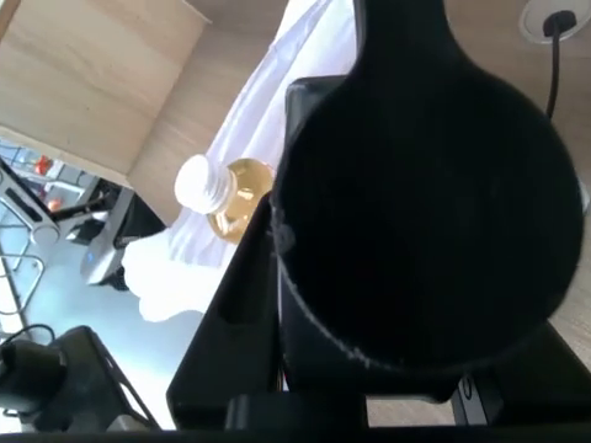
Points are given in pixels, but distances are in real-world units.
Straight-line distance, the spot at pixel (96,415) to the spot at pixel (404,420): 39 centimetres.
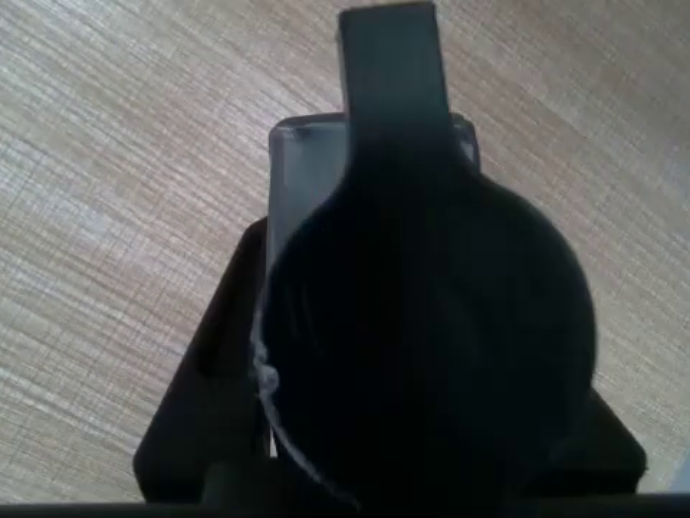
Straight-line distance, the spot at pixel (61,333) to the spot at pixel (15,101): 8 centimetres.
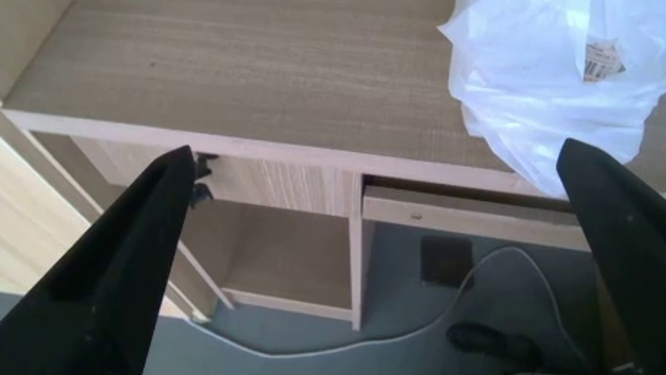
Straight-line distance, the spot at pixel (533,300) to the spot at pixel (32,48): 92 centimetres.
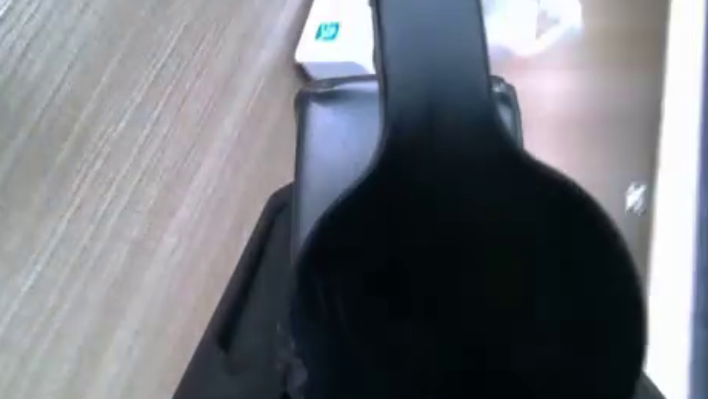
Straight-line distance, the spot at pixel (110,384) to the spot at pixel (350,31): 25 centimetres.
